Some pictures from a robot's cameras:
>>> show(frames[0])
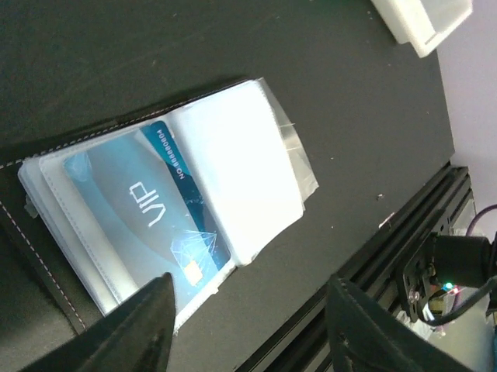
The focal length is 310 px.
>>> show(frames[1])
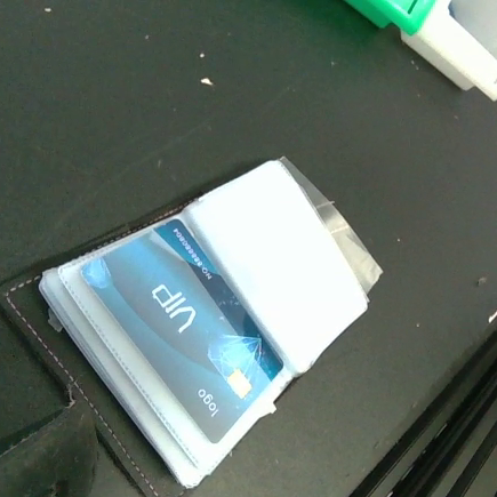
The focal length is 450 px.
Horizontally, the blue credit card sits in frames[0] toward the left.
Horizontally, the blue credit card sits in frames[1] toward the left.
